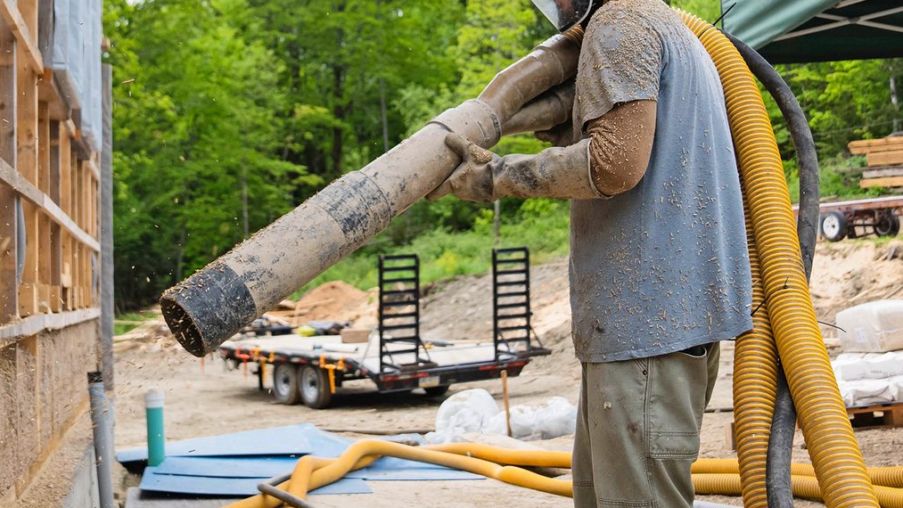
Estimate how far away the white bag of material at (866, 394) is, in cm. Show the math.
Edges: (841, 394), (895, 390)
True size ≈ 36.5 cm
Size in pixels = √((895 - 841)² + (394 - 390)²) = 54 px
Focal length ≈ 1170 px
Distance from the camera = focal length · true size / size in pixels = 1170 · 36.5 / 54 = 790.8 cm
